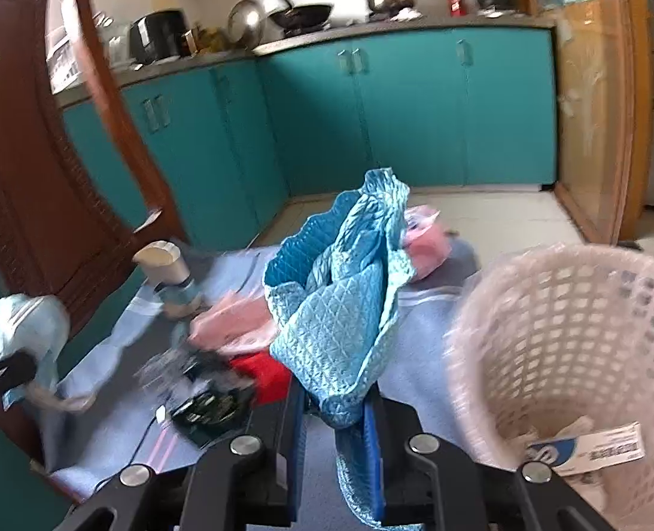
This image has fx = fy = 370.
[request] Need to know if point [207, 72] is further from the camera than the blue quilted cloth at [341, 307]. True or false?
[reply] true
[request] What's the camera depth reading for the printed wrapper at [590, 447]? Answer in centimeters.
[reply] approx. 27.7 centimeters
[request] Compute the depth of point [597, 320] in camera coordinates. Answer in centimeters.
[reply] approx. 31.4 centimeters
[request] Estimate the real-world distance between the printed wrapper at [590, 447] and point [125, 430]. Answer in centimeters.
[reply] approx. 47.3 centimeters
